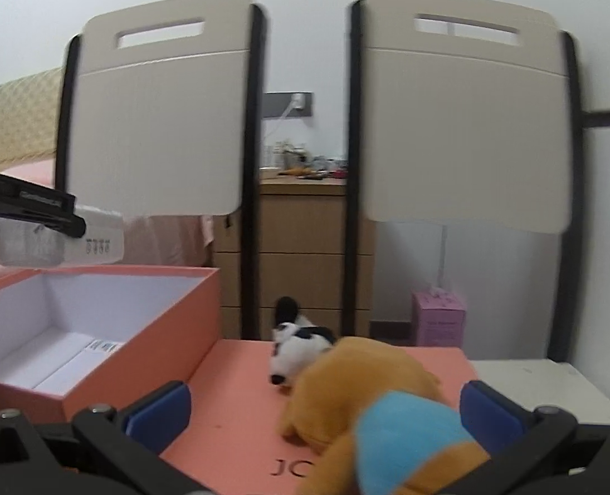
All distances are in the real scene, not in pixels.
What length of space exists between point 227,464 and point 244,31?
52.9 centimetres

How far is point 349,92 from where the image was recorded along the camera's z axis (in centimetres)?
50.4

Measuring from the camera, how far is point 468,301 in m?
1.115

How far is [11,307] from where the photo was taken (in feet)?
1.556

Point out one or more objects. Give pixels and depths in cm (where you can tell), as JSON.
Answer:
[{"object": "small pink box", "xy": [438, 316], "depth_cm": 113.5}, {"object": "small black-and-white plush", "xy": [296, 343], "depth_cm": 37.0}, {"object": "wooden dresser", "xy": [301, 243], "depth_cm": 101.6}, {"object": "pink box lid", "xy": [234, 404], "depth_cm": 35.6}, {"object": "blue shirt", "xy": [379, 410], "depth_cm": 24.1}, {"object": "white packet", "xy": [99, 238]}]

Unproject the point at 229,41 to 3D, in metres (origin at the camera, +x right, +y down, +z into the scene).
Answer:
(-0.109, -0.293, 0.529)

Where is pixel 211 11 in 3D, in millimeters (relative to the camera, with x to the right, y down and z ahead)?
(-140, -350, 529)

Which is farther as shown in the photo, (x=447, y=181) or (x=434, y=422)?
(x=447, y=181)

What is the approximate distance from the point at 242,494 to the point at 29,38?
1.947 m

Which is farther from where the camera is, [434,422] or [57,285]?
[57,285]

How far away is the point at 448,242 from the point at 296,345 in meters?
1.162

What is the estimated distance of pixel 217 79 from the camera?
0.536 meters

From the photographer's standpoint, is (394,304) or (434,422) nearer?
(434,422)

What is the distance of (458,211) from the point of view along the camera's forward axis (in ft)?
1.667

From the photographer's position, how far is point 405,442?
7.93 inches

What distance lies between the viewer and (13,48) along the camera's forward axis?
1354 mm

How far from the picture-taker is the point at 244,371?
421 millimetres

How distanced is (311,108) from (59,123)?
0.933 m
